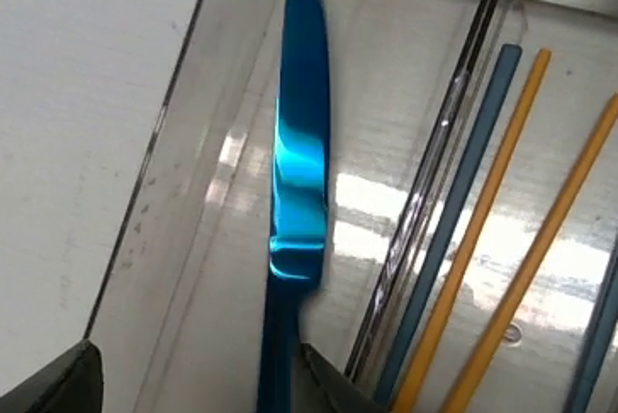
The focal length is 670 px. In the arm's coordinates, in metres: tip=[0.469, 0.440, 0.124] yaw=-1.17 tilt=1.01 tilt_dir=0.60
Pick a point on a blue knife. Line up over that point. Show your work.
Blue knife: pixel (303, 109)
Where the gripper would land: (285, 355)
Gap right in the picture ≈ 0.008 m
Gap up in the picture ≈ 0.088 m
Picture right, in the arm's axes = (cos(yaw), sin(yaw)) = (cos(-1.17), sin(-1.17)) = (0.390, -0.921)
Picture up, in the arm's axes = (-sin(yaw), cos(yaw)) = (0.921, 0.390)
Move = gap right × picture right + gap up × picture up = 0.008 × (0.390, -0.921) + 0.088 × (0.921, 0.390) = (0.084, 0.027) m
Target = tip + move = (0.469, 0.440) + (0.084, 0.027) = (0.553, 0.467) m
Length of the move = √(0.084² + 0.027²) = 0.088 m
Lined up to begin with (within 0.02 m)? 0.088 ≥ 0.02, so no
